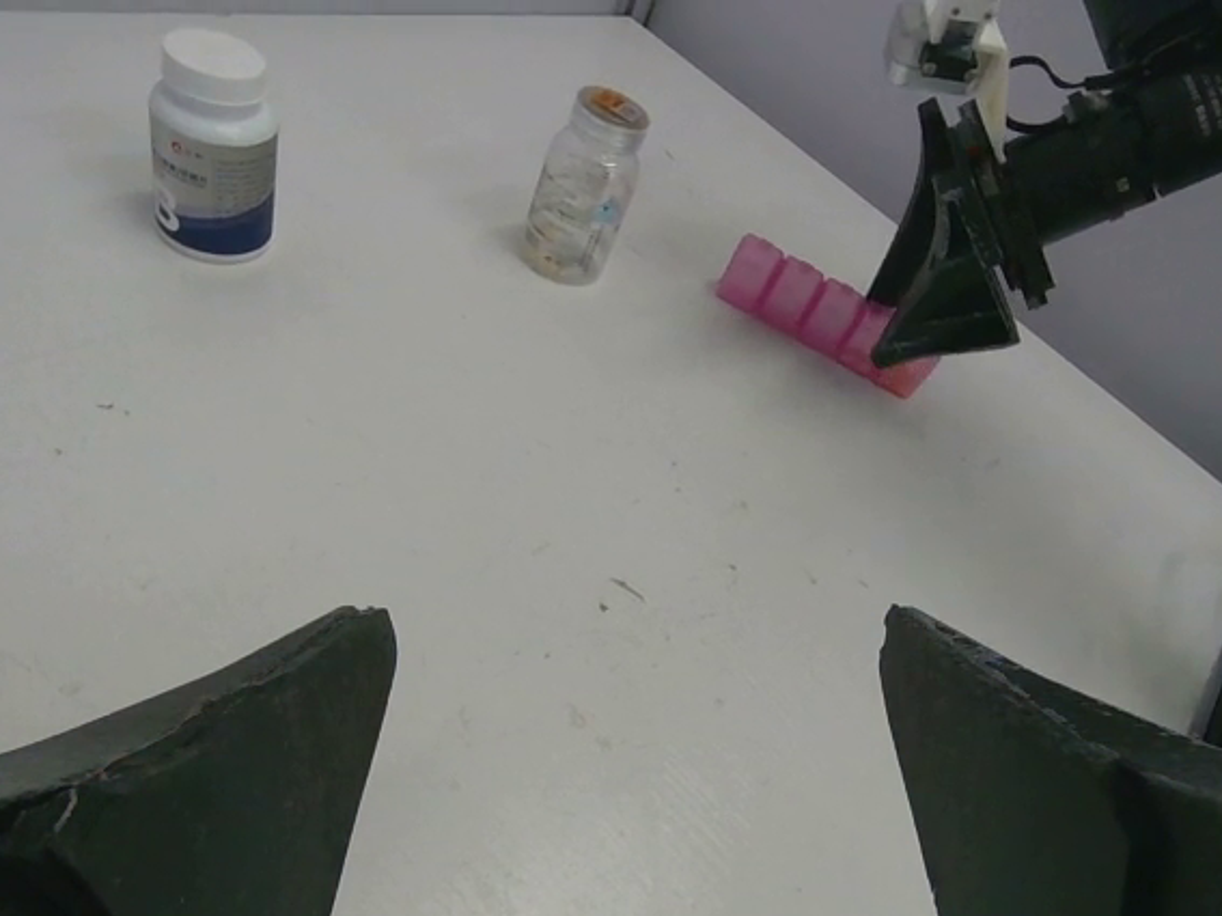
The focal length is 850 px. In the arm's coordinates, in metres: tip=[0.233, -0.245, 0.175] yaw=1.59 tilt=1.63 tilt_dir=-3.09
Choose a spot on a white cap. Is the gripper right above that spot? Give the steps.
White cap: at (210, 65)
Going straight down, the gripper lands at: (452, 914)
Offset right in the picture ≈ -0.166 m
Offset up in the picture ≈ 0.272 m
Picture right, in the arm's axes = (cos(yaw), sin(yaw)) = (cos(1.59), sin(1.59)) = (-0.019, 1.000)
Picture up, in the arm's axes = (-sin(yaw), cos(yaw)) = (-1.000, -0.019)
Move = offset right · picture right + offset up · picture up = -0.166 · (-0.019, 1.000) + 0.272 · (-1.000, -0.019) = (-0.269, -0.171) m
New position = tip + move = (0.233, -0.245) + (-0.269, -0.171) = (-0.036, -0.416) m
Distance to move = √((-0.269)² + (-0.171)²) = 0.319 m
Lined up (within 0.02 m)? 0.319 ≥ 0.02, so no
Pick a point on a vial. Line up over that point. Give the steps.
Vial: at (582, 195)
Going straight down, the gripper lands at: (452, 914)
Offset right in the picture ≈ -0.002 m
Offset up in the picture ≈ 0.340 m
Picture right, in the arm's axes = (cos(yaw), sin(yaw)) = (cos(1.59), sin(1.59)) = (-0.019, 1.000)
Picture up, in the arm's axes = (-sin(yaw), cos(yaw)) = (-1.000, -0.019)
Move = offset right · picture right + offset up · picture up = -0.002 · (-0.019, 1.000) + 0.340 · (-1.000, -0.019) = (-0.340, -0.008) m
New position = tip + move = (0.233, -0.245) + (-0.340, -0.008) = (-0.107, -0.253) m
Distance to move = √((-0.340)² + (-0.008)²) = 0.340 m
Already lined up (within 0.02 m)? 0.340 ≥ 0.02, so no
